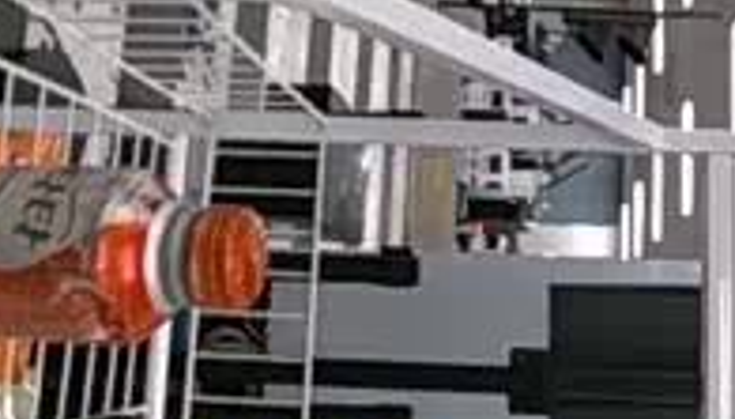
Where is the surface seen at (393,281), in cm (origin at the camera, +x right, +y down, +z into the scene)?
(5.9, 14.7, 169.0)

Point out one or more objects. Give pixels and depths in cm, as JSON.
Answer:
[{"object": "orange plastic bottle", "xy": [24, 251], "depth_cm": 28.9}]

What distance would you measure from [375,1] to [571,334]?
124.2 cm

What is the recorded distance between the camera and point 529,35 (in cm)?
917.2

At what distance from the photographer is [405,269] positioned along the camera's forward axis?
1.68m

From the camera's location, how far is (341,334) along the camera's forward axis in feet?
6.99

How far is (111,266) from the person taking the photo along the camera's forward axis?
287mm

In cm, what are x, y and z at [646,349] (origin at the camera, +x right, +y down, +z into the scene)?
(49.9, 25.0, 141.2)

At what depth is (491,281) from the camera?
2.07 m

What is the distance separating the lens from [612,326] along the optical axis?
1.44 m

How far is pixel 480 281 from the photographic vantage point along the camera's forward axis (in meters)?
2.07

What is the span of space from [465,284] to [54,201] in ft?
6.00

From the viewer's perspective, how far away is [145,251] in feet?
0.96

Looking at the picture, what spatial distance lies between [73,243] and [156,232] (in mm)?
26
